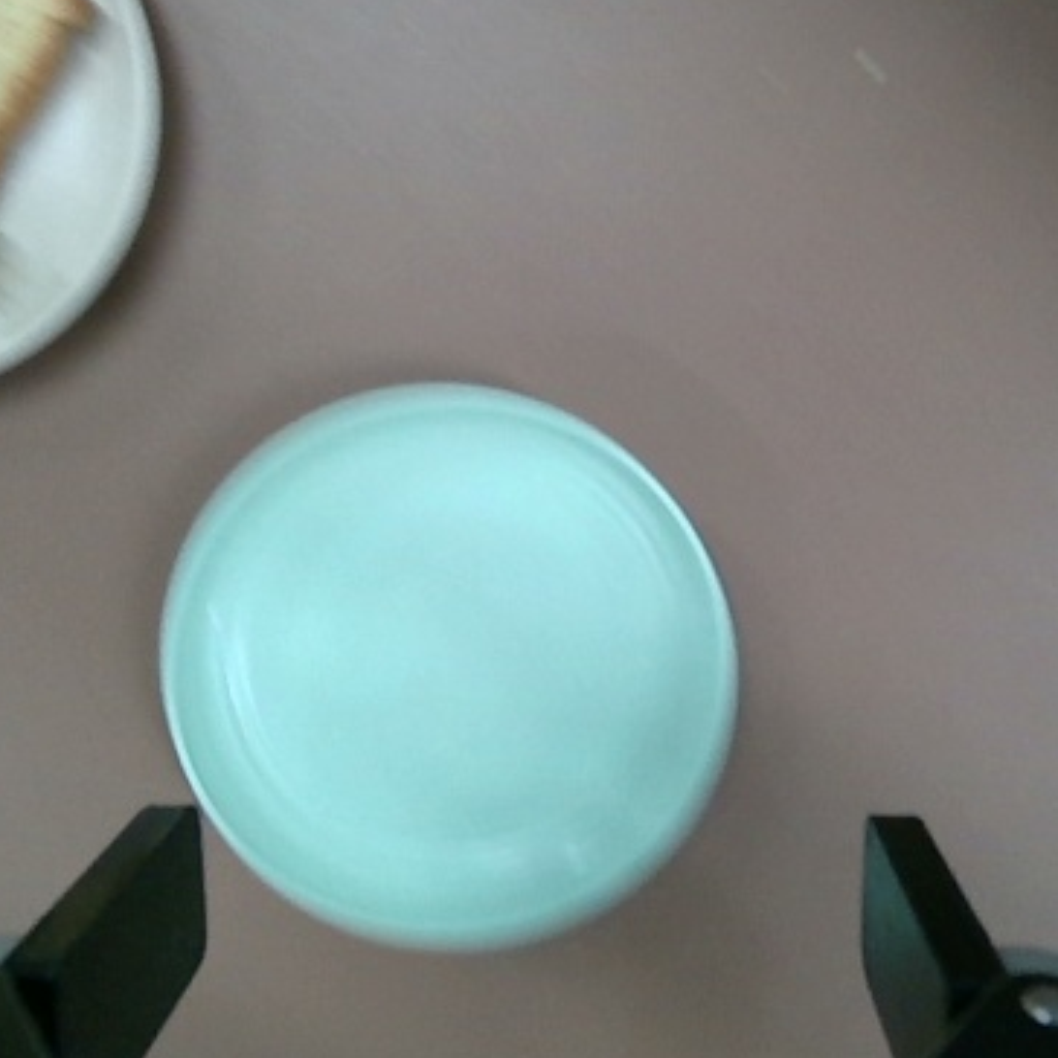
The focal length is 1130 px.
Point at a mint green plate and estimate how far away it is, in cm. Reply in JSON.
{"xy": [451, 672], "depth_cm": 41.5}
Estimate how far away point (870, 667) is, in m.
0.43
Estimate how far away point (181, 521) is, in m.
0.41
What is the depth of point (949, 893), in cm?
12.5
